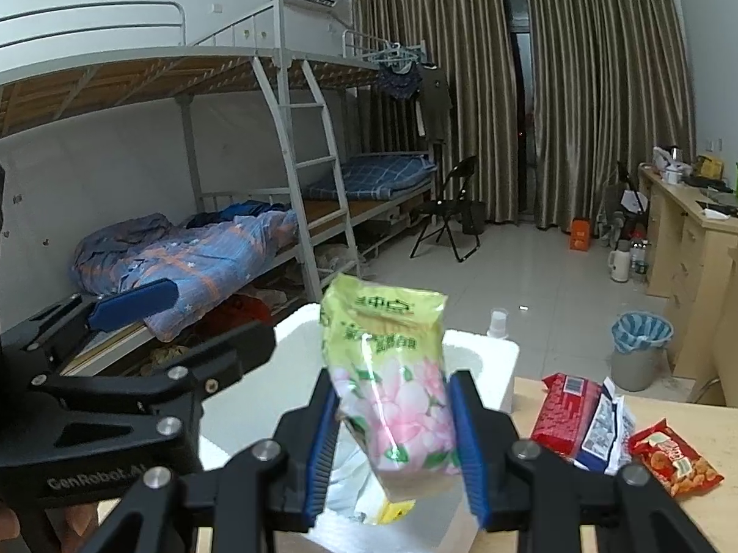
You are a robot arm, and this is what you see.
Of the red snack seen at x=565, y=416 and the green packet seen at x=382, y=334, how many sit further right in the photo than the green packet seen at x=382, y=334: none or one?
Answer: One.
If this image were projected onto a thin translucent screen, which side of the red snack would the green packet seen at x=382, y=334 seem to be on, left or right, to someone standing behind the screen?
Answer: Right.
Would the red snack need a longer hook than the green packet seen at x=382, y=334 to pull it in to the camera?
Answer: Yes.
